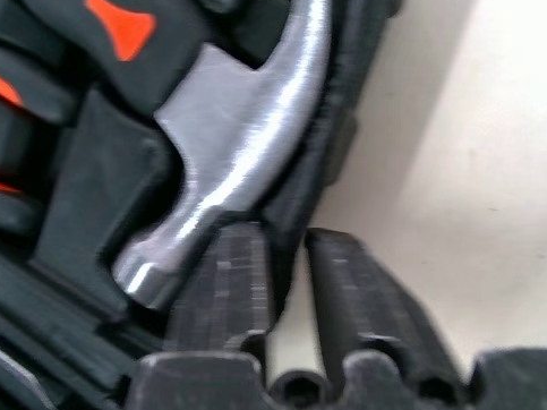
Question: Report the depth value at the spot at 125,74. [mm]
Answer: 108

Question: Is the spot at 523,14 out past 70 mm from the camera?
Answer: Yes.

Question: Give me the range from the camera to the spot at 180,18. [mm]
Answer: 103

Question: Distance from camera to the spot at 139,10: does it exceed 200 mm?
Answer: No.

